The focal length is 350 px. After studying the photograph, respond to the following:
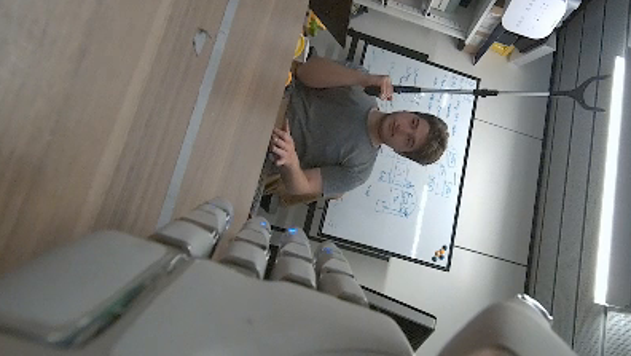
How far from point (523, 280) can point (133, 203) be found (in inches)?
83.50

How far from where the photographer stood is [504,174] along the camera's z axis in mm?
1961

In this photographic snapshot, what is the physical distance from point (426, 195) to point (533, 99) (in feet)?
3.01

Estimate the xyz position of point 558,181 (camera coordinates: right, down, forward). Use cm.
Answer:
(130.5, 1.2, 169.5)

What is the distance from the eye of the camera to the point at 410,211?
190.5 centimetres

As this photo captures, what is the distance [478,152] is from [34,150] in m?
2.18

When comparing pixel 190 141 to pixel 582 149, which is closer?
pixel 190 141

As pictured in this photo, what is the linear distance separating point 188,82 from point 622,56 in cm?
176.0

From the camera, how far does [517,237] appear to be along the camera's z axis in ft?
6.13

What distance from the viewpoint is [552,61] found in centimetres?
207.1

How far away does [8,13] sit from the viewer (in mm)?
119

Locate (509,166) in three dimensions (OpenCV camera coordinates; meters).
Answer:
(1.172, -0.065, 1.965)

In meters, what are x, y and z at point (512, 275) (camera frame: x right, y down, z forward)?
(1.131, 0.514, 1.830)

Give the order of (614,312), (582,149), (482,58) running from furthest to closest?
(482,58) > (582,149) > (614,312)

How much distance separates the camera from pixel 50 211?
5.99 inches

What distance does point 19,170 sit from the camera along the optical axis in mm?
135

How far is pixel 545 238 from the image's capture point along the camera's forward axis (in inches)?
66.91

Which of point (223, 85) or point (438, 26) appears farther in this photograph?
point (438, 26)

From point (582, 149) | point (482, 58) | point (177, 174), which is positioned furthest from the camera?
point (482, 58)

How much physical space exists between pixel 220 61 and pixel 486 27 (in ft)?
7.21

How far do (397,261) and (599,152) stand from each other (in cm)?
113.7

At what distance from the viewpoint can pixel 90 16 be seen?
0.15 metres

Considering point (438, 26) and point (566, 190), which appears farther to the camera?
point (438, 26)
